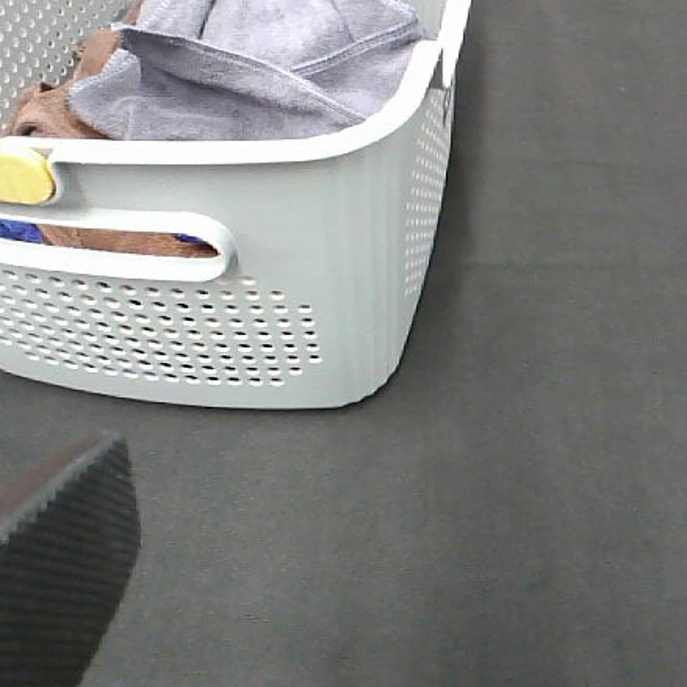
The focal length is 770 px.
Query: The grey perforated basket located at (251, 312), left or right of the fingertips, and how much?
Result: Left 7.5 centimetres.
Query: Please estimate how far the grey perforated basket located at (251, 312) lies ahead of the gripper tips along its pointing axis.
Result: About 20.1 centimetres.
